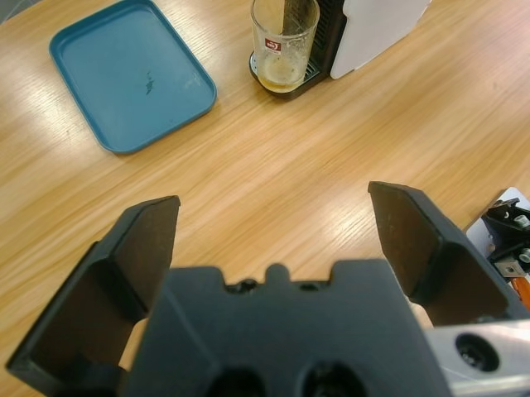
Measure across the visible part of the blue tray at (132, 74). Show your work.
True span ≈ 17.3 cm
Opposite edges: (76, 103), (184, 43)
Span in the image = √((184 - 76)² + (103 - 43)²) = 124 px
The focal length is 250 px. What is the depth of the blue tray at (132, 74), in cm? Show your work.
Distance = focal length × true span / span in the image = 250 × 17.3 / 124 = 34.9 cm
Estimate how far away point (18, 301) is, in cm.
28.0
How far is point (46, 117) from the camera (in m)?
0.332
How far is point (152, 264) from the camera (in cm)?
9.4
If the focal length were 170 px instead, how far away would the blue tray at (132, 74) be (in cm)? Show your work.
Distance = focal length × true span / span in the image = 170 × 17.3 / 124 = 23.7 cm
